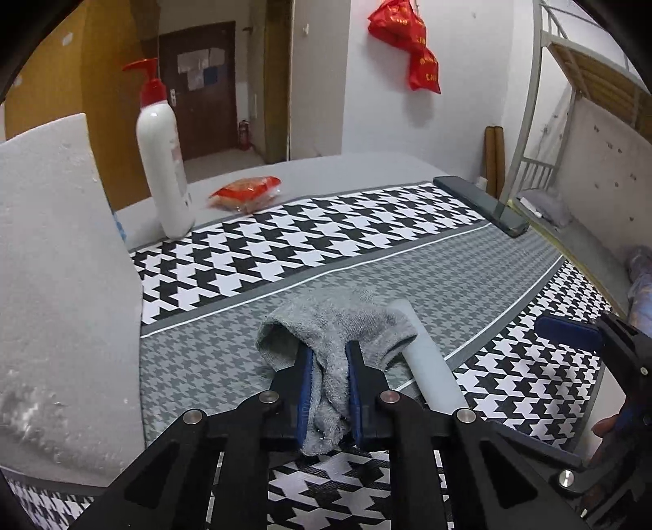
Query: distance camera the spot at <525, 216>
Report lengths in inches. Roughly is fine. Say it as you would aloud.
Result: thirty-nine inches
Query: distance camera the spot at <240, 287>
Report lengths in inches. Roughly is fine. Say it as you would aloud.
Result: seven inches
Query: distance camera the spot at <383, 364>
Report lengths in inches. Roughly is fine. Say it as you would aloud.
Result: five inches
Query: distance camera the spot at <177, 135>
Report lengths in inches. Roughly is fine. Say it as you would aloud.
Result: seven inches
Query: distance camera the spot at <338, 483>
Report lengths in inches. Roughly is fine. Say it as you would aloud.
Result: four inches
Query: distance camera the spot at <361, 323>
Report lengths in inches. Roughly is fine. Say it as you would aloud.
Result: five inches
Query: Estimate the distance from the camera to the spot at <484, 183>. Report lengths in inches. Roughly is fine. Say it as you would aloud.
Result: sixty-six inches
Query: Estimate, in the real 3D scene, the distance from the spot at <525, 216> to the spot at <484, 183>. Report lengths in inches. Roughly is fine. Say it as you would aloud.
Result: thirty-four inches
